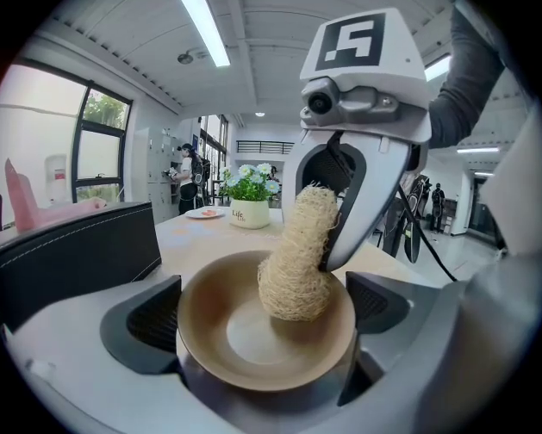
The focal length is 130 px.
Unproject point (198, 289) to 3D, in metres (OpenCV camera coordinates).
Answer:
(-0.054, 0.055, 0.083)

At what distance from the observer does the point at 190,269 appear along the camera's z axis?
163 millimetres

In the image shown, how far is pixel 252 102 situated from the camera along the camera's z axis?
2225mm

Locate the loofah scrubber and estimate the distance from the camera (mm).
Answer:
(298, 254), 93 mm

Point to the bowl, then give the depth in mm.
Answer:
(223, 317), 95 mm

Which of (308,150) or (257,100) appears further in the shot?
(257,100)

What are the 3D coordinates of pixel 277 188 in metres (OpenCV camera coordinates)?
(0.016, -0.076, 0.334)

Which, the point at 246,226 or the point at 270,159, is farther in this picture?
the point at 270,159

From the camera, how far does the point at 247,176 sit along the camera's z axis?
323 mm

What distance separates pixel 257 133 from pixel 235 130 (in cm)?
76.5

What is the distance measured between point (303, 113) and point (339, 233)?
123mm

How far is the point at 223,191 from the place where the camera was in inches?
14.35

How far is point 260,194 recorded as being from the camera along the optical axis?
1.110 ft

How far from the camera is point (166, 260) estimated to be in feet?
0.56

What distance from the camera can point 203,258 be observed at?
19.7cm

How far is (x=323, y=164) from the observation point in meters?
0.12

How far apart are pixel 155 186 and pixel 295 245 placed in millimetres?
2470

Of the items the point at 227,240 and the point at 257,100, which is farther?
the point at 257,100

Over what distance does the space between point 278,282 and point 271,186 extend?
0.875ft
